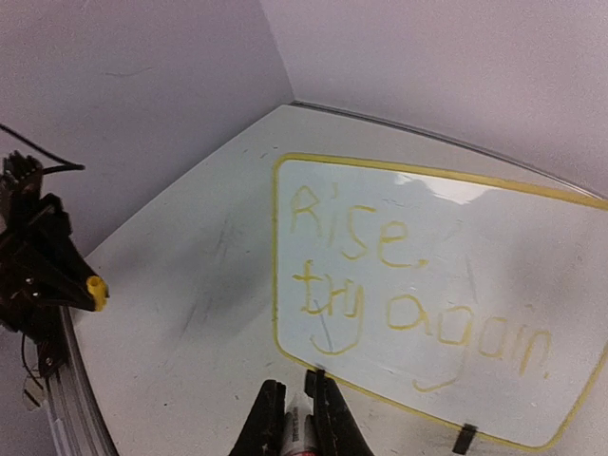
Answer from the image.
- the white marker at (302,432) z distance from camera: 0.071 m
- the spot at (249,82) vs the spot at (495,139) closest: the spot at (495,139)
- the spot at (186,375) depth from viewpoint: 0.369 m
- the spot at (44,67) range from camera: 0.442 m
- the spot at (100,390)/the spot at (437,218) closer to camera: the spot at (437,218)
